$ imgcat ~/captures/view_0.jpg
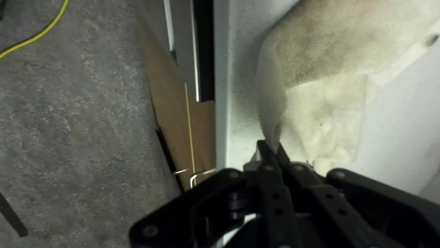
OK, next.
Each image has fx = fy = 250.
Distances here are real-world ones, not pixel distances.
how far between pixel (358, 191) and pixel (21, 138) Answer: Approximately 129.3 cm.
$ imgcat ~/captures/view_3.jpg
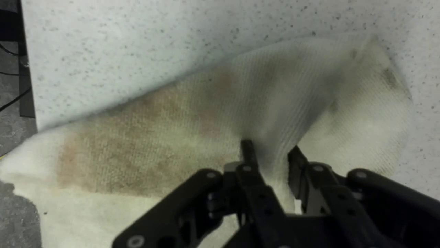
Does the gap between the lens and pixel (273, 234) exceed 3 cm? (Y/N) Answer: Y.
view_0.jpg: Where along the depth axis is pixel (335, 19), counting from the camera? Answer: Approximately 18.5 cm.
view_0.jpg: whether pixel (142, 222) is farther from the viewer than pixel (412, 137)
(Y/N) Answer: N.
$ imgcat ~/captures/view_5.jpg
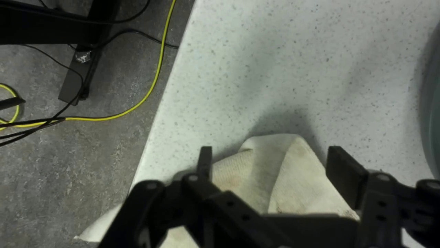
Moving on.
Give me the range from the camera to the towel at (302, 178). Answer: Approximately 22.5 cm.
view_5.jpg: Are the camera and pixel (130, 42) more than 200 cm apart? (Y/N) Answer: N.
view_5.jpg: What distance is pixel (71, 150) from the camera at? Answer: Approximately 113.8 cm.
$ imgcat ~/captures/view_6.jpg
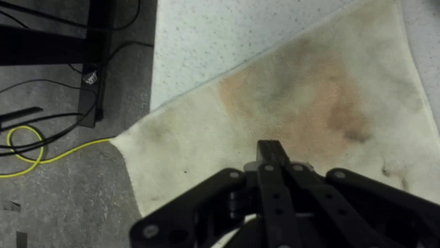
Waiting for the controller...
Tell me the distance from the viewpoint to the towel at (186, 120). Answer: Approximately 22.3 cm.
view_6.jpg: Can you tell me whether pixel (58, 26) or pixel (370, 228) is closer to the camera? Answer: Pixel (370, 228).
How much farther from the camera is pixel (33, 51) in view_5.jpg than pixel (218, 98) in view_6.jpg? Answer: 78.3 cm.
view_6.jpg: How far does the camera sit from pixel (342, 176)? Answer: Approximately 11.8 cm.
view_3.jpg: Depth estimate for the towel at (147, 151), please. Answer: Approximately 15.5 cm.
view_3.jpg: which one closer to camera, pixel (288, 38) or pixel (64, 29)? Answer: Pixel (64, 29).
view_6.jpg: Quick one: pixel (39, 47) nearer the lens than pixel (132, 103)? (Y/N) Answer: Y.
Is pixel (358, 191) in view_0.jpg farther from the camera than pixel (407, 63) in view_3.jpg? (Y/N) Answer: N.
